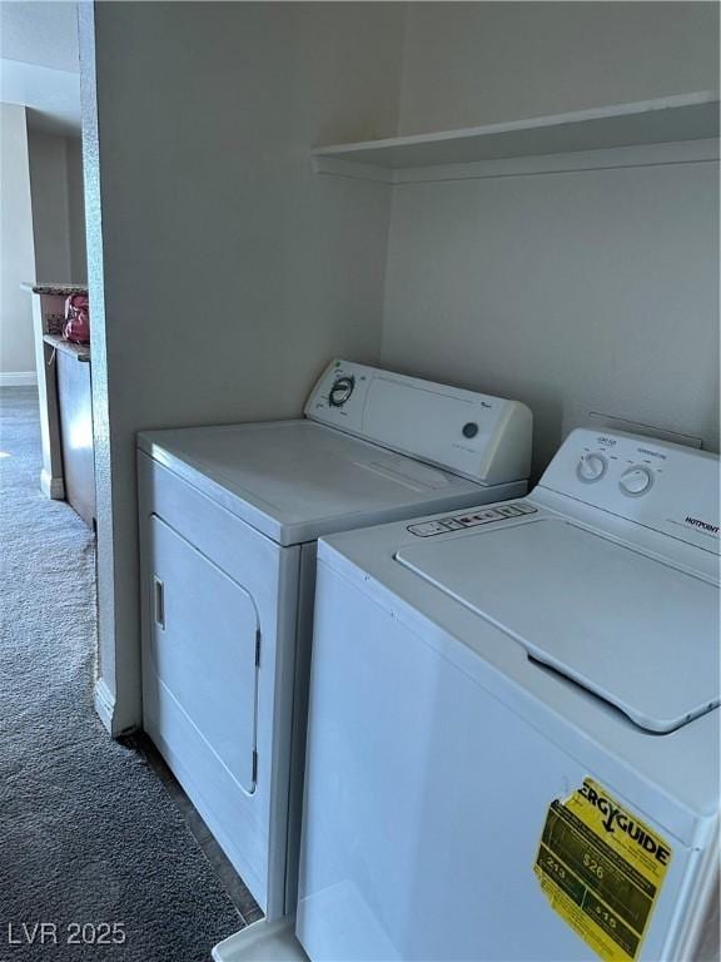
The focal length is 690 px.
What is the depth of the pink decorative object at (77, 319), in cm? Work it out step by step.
Edge pixels: (77, 292), (77, 345)
Real size: about 24.4 cm
Apparent size = 345 - 292 = 53 px
Depth = focal length * real size / apparent size = 690 * 24.4 / 53 = 317.7 cm
